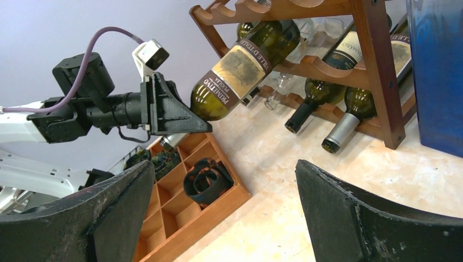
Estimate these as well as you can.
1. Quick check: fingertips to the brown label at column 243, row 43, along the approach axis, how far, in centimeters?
Roughly 26.5 cm.
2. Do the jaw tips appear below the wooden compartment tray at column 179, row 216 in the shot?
No.
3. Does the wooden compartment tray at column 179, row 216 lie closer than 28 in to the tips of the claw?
Yes.
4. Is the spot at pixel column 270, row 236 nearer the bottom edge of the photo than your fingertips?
Yes.
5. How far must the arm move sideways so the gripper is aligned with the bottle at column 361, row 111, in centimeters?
21.9 cm to the right.
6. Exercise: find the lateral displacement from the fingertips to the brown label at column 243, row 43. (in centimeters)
2.4 cm to the right.
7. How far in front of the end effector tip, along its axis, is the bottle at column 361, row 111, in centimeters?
Roughly 19.6 cm.
